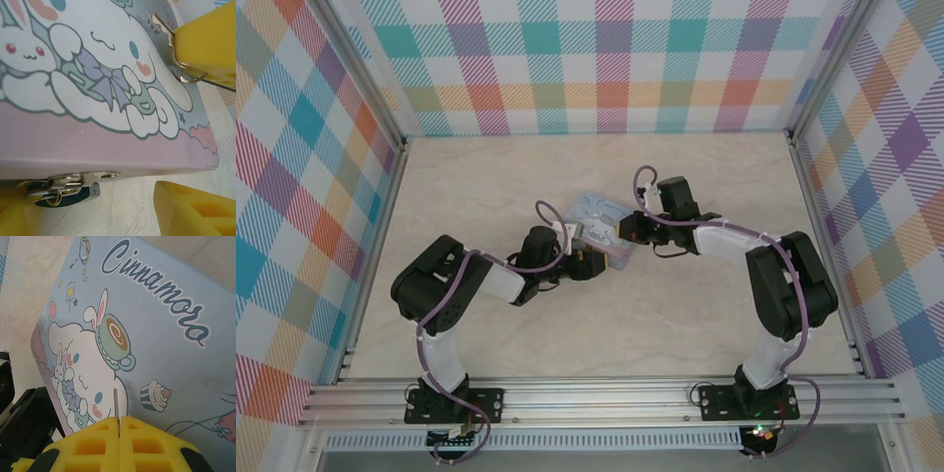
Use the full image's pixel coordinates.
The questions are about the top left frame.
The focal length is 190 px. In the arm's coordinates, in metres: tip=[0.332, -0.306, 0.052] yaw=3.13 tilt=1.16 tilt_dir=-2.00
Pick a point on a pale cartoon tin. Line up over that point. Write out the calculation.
Pale cartoon tin: pixel (90, 123)
Spot straight below the gripper: (98, 191)
Gap right in the image ≈ -0.040 m
Gap up in the image ≈ 0.006 m
Image right, in the arm's axes = (cos(yaw), sin(yaw)) = (cos(3.13), sin(3.13)) = (-1.000, 0.012)
Image up, in the arm's axes = (-sin(yaw), cos(yaw)) = (-0.012, -1.000)
Move = gap right · image right + gap up · image up = -0.040 · (-1.000, 0.012) + 0.006 · (-0.012, -1.000) = (0.040, -0.006) m
Target = tip + move = (0.332, -0.306) + (0.040, -0.006) = (0.372, -0.312) m
Length of the move = √(0.040² + (-0.006)²) = 0.040 m
Lined up to begin with (within 0.02 m)? 0.040 ≥ 0.02, so no
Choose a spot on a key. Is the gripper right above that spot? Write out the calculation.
Key: pixel (161, 27)
Spot straight below the gripper: (98, 191)
Gap right in the image ≈ -0.008 m (measured in the arm's xy plane; from this camera angle, the point appears right of the landing spot)
Gap up in the image ≈ 0.063 m
Image right, in the arm's axes = (cos(yaw), sin(yaw)) = (cos(3.13), sin(3.13)) = (-1.000, 0.012)
Image up, in the arm's axes = (-sin(yaw), cos(yaw)) = (-0.012, -1.000)
Move = gap right · image right + gap up · image up = -0.008 · (-1.000, 0.012) + 0.063 · (-0.012, -1.000) = (0.007, -0.063) m
Target = tip + move = (0.332, -0.306) + (0.007, -0.063) = (0.339, -0.369) m
Length of the move = √(0.007² + (-0.063)²) = 0.063 m
Lined up (within 0.02 m)? 0.063 ≥ 0.02, so no
